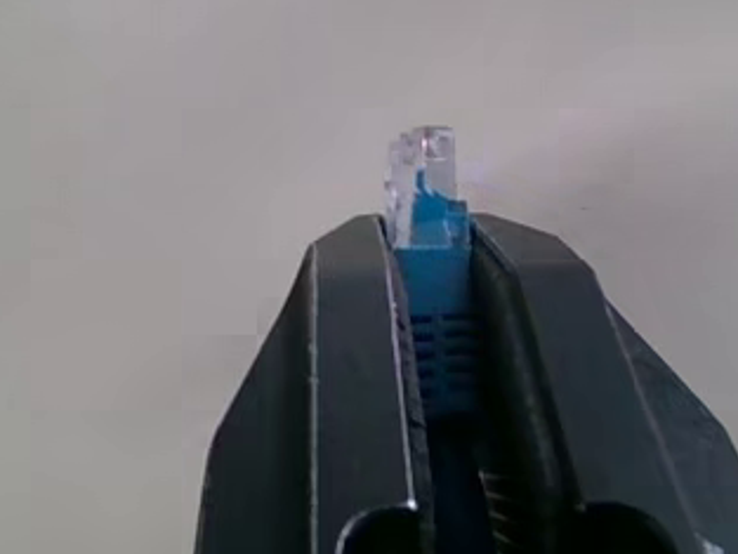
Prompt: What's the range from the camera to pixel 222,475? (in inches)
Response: Its depth is about 2.6 inches.

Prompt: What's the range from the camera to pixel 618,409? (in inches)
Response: Roughly 2.6 inches from the viewpoint.

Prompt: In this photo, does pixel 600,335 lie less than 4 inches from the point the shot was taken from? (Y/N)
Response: Y

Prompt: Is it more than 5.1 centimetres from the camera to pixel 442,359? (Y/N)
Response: Y

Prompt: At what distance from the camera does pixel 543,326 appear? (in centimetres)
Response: 7.1 centimetres from the camera.

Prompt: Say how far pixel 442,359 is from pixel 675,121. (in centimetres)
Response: My estimate is 12.3 centimetres.

